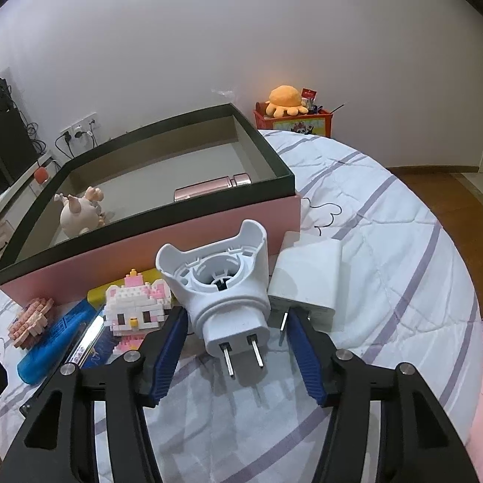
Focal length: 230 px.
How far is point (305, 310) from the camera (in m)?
0.117
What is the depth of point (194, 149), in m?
0.307
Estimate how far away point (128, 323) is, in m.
0.113
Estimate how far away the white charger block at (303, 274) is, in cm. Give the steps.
Real size ≈ 3.8 cm
Edge pixels: (274, 267), (339, 283)
Size in the image = √((339 - 274)² + (283 - 267)²) = 67 px
Distance = focal length · real size / size in the image = 230 · 3.8 / 67 = 13.0 cm
